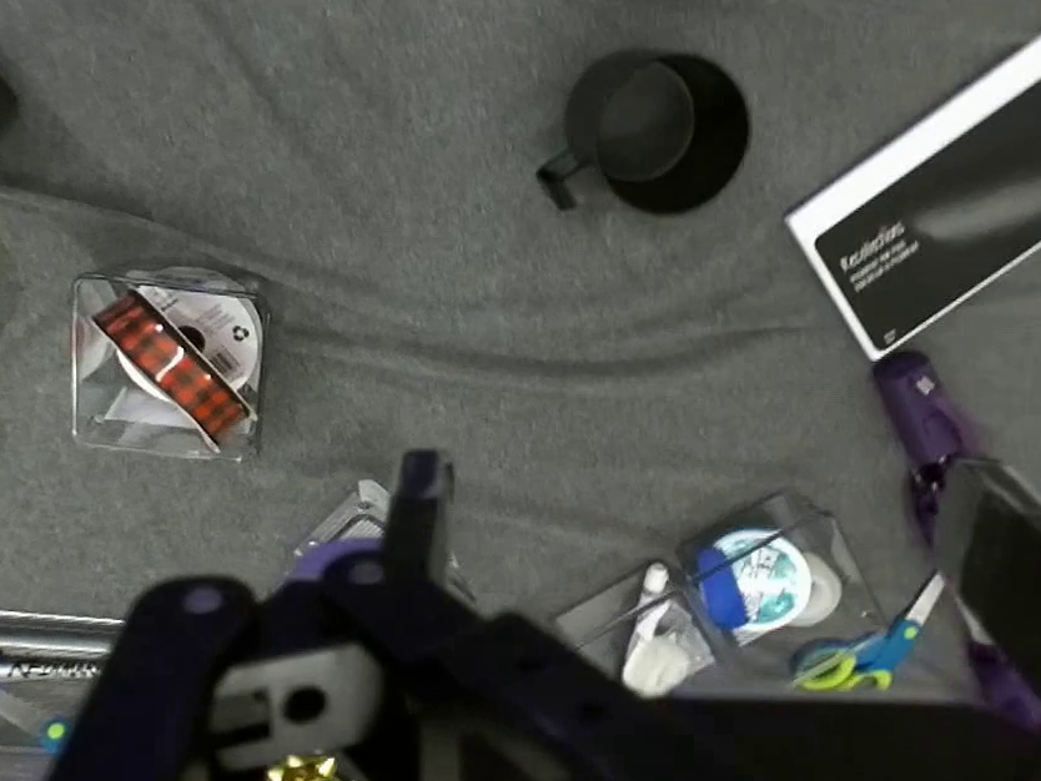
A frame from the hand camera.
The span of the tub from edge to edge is twelve centimetres.
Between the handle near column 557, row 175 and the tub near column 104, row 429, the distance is thirty-three centimetres.
